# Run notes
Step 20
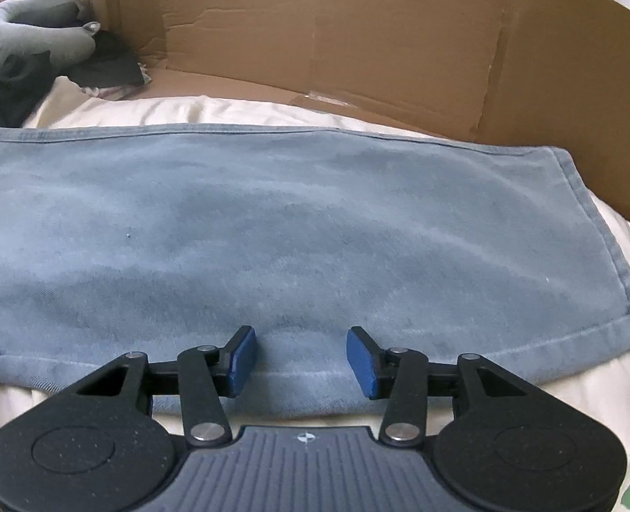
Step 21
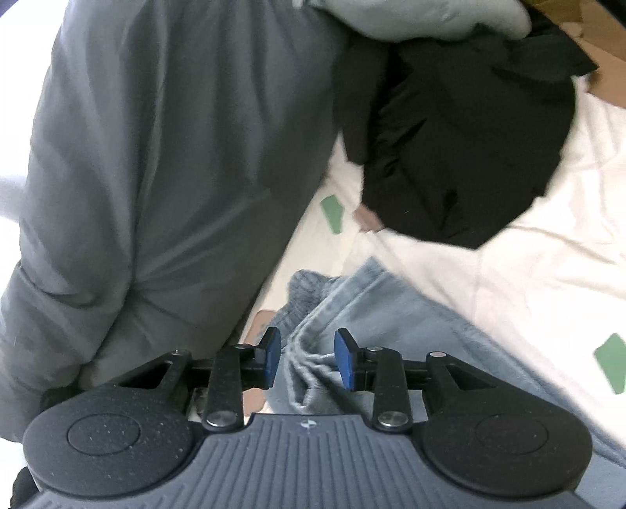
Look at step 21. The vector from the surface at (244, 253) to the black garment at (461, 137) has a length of twenty-nine centimetres.
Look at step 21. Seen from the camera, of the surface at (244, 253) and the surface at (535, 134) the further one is the surface at (244, 253).
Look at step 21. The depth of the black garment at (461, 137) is twenty-four centimetres.
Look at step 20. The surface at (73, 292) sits sixteen centimetres from the camera.
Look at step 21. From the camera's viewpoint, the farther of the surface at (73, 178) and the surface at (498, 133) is the surface at (73, 178).
